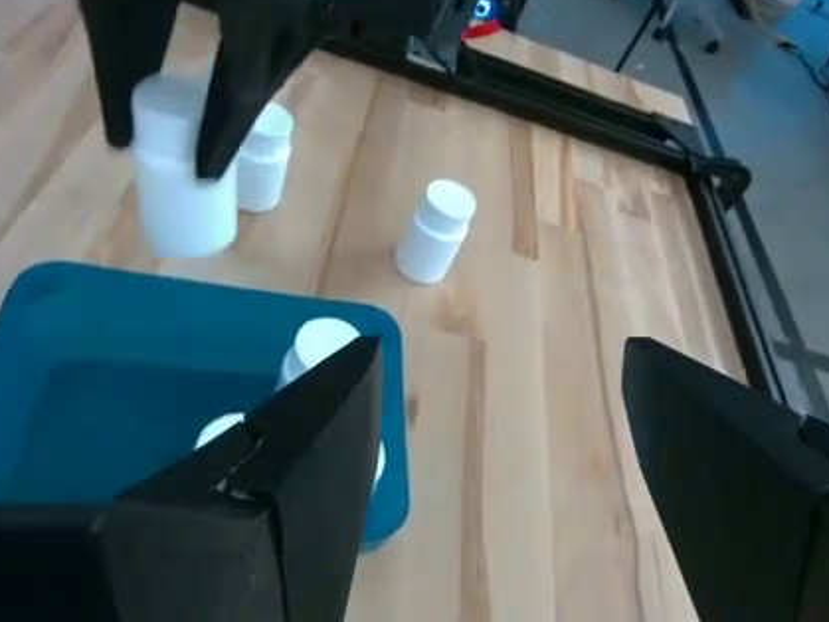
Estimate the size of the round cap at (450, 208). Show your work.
Real span ~ 3.3 cm
Edges: (425, 197), (470, 217)
Span in the image = sqrt((470 - 425)**2 + (217 - 197)**2) = 49 px
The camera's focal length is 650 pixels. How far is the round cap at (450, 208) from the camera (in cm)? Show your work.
Depth = focal length * real span / span in the image = 650 * 3.3 / 49 = 43.8 cm
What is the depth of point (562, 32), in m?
3.016
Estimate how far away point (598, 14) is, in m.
3.314
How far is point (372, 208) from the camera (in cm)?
50.7
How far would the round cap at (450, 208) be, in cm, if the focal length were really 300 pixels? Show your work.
Depth = focal length * real span / span in the image = 300 * 3.3 / 49 = 20.2 cm
